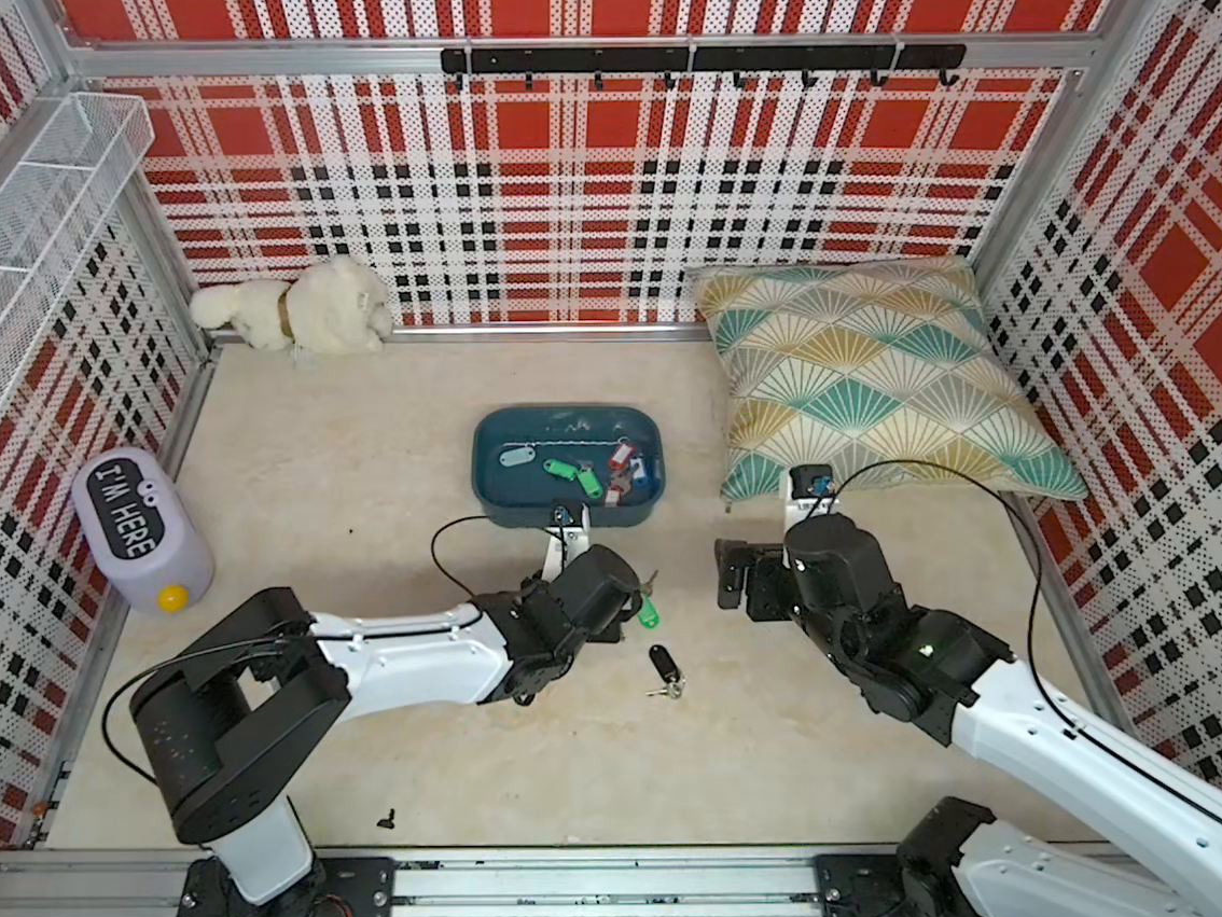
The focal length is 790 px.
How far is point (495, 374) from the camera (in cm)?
118.5
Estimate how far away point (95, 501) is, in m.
0.92
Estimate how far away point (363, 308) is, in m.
1.12
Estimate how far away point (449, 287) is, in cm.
124.4
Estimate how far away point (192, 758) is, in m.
0.45
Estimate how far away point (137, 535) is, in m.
0.89
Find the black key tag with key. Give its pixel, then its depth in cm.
(664, 664), 90.2 cm
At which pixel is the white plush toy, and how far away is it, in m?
(334, 308), 1.129 m
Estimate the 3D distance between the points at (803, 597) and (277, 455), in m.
0.74
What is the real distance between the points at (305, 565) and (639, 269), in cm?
65.4
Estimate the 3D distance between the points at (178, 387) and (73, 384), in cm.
27.9
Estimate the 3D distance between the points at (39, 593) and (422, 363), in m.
0.58
